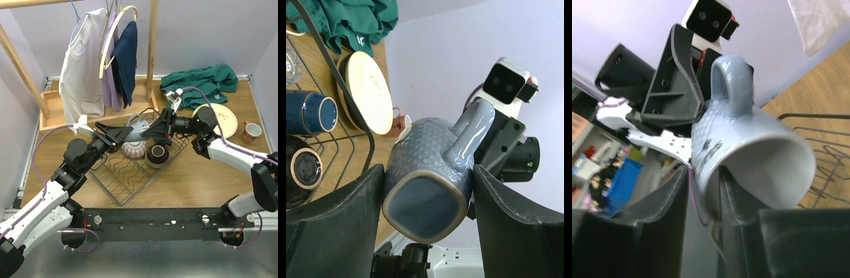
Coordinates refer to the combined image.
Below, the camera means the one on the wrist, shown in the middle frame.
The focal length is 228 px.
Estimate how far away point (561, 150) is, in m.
0.762
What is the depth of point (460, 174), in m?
0.127
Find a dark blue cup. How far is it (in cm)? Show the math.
Position in the image: (298, 111)
Opposite edges: (296, 134), (300, 90)
Span in pixels = √((300 - 296)² + (134 - 90)²) = 44 px
Real span ≈ 5.9 cm
Distance from the camera = focal length · real span / span in pixels = 228 · 5.9 / 44 = 30.6 cm
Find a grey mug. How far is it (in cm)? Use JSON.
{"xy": [425, 168], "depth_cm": 11.9}
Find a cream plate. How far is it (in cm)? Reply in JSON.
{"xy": [367, 93], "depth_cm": 55.7}
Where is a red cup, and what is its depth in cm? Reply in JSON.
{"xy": [399, 119], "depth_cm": 69.1}
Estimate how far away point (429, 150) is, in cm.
13.1
